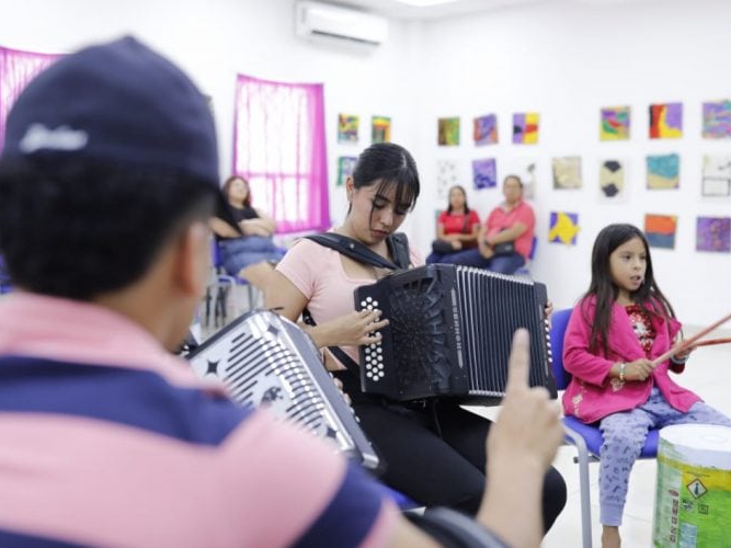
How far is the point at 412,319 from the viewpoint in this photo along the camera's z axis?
79.5 inches

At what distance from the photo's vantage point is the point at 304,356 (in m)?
1.50

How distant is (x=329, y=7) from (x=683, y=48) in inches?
116

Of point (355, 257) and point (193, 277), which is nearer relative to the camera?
point (193, 277)

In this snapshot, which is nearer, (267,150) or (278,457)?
(278,457)

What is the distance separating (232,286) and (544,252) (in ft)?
9.03

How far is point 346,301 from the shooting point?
219 cm

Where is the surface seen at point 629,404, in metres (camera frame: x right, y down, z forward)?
(0.76, 0.38, 2.38)

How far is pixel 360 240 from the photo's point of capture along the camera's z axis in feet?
7.52

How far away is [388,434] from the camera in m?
1.94

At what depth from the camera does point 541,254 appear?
7.35 meters

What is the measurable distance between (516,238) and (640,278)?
4.51 meters

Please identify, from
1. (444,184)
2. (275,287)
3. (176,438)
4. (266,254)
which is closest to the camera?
(176,438)

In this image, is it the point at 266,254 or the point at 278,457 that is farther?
the point at 266,254

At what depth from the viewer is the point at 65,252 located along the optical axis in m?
0.60

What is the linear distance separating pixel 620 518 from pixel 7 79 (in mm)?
4949

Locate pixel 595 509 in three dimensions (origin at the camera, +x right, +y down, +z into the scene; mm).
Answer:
(807, 825, 2917)

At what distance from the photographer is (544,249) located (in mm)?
7318

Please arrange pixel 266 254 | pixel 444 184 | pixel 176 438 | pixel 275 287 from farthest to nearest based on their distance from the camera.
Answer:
pixel 444 184 → pixel 266 254 → pixel 275 287 → pixel 176 438

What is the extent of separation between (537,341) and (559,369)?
0.43 m

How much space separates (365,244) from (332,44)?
219 inches

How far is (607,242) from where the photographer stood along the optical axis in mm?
2599

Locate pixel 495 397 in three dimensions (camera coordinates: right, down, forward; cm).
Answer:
(32, 30, 205)
